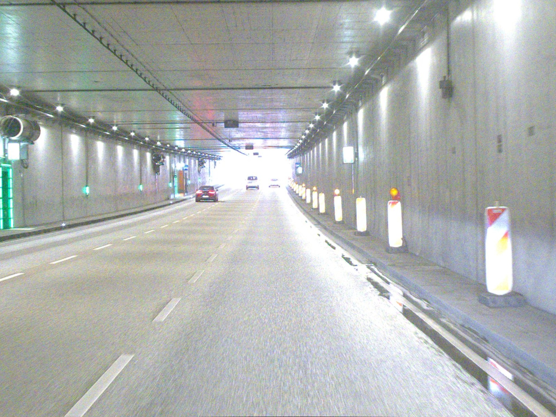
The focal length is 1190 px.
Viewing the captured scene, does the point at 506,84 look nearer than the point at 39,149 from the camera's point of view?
Yes

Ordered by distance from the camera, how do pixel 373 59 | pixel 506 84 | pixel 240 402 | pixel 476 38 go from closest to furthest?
pixel 240 402 → pixel 506 84 → pixel 476 38 → pixel 373 59

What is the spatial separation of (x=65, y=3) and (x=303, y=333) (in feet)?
38.3

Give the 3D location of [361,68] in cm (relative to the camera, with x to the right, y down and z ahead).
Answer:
(249, -413, 3543)

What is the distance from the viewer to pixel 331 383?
9659mm

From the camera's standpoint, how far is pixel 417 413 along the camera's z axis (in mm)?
8492

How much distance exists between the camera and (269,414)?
8.37 meters

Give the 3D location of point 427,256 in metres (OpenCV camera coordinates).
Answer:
(3.11, 1.00, 24.76)

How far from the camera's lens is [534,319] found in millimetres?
13456

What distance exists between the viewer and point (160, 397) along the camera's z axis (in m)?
8.98

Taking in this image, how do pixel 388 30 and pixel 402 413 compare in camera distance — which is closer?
pixel 402 413

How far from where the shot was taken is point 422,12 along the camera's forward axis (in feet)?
77.0

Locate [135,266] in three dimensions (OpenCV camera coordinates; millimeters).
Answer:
(-2881, 1155, 24121)

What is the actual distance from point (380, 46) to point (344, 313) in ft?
49.9

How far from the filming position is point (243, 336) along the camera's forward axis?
41.8 feet

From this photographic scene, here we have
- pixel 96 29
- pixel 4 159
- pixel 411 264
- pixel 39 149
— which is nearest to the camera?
pixel 411 264

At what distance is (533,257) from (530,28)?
2793 millimetres

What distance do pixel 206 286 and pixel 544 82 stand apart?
24.4 ft

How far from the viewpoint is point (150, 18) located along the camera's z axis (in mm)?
24755

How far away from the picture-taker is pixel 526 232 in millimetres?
14773

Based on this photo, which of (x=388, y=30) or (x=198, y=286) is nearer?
(x=198, y=286)

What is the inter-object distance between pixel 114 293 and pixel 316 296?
3023 mm

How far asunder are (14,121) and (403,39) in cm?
1815
